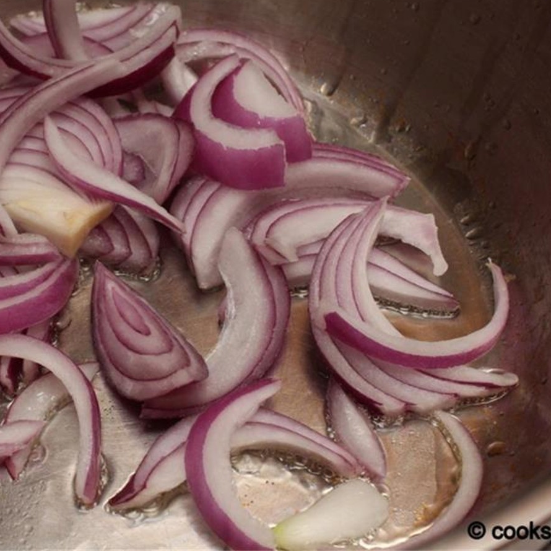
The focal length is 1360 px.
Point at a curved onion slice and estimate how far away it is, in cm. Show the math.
Position in the image: (245, 437)
Edge pixels: (109, 499), (350, 452)
Size in the image = √((350 - 109)² + (499 - 452)²) = 246 px
Physical size ≈ 5.6 cm
Depth = focal length × physical size / size in the image = 1360 × 5.6 / 246 = 31.0 cm
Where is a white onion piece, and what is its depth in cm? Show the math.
Position in the image: (238, 331)
Edge pixels: (184, 415), (269, 265)
Size in the image = √((269 - 184)² + (415 - 265)²) = 172 px
Physical size ≈ 4.1 cm
Depth = focal length × physical size / size in the image = 1360 × 4.1 / 172 = 32.4 cm
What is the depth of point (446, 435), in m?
0.323
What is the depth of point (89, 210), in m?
0.336
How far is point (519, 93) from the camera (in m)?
0.363
